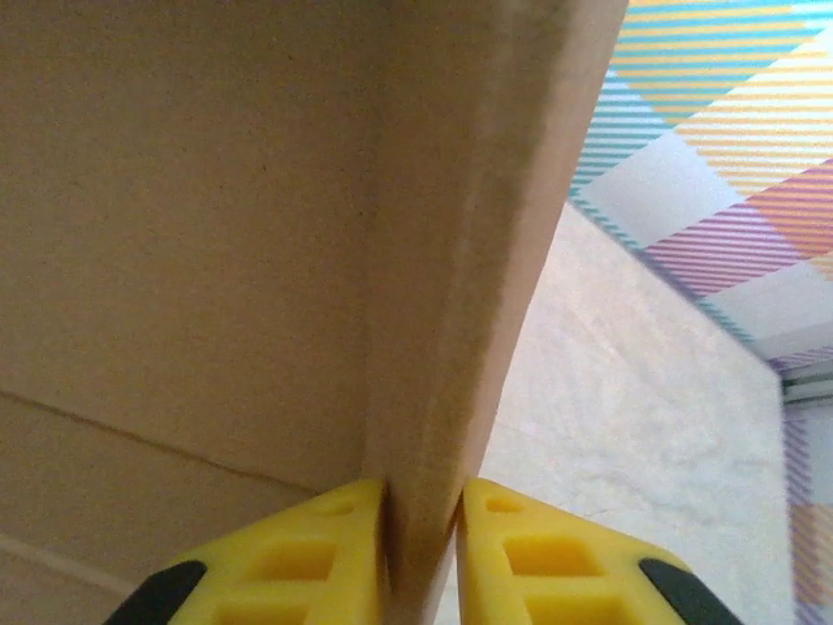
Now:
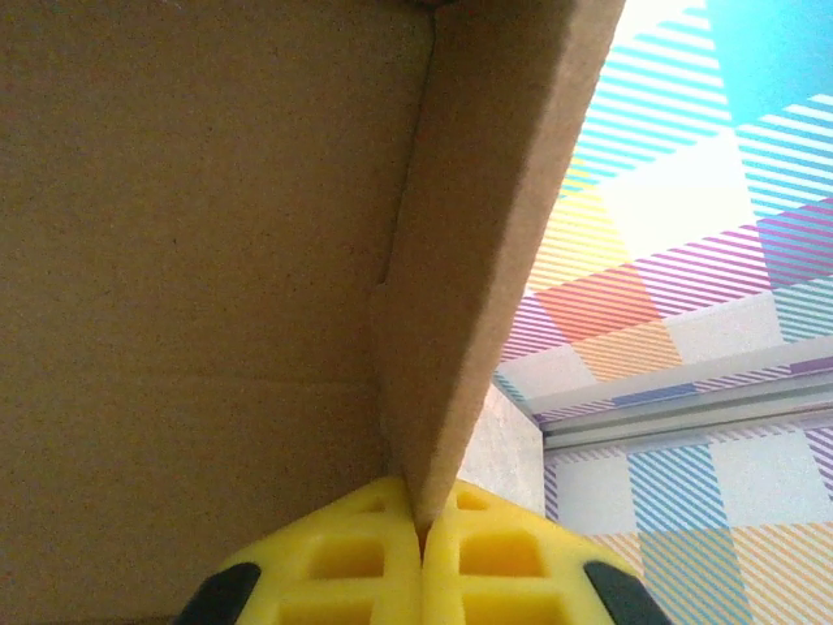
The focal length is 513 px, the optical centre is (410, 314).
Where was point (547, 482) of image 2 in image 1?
[792, 441]
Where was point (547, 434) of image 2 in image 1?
[789, 383]
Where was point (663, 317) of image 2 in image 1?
out of view
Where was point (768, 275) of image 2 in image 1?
out of view
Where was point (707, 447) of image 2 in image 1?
out of view
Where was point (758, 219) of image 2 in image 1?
out of view
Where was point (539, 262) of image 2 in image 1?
[747, 157]
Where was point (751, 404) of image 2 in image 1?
out of view
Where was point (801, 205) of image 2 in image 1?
out of view
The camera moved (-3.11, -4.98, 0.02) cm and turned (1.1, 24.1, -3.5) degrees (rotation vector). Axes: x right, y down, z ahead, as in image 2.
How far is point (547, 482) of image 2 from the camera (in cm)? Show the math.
In image 1: (792, 441)
Lens distortion: small
Without the rotation = (792, 441) rotated by (-1.1, -24.1, 3.5) degrees = (519, 441)
Parallax in y = 441 - 482 = -41 px
Pixels from centre = 441 - 314 = 127 px
Depth = (focal length · move down - pixels from centre · move ahead) / parallax = (513 · (-4.98) - 127 · 0.02) / (-41) = (-2554.74 - 2.54) / (-41) = -2557.28 / (-41) = 62.4 cm
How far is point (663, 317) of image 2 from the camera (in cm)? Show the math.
In image 1: out of view, so can't triangulate
Depth ≈ 46.7 cm
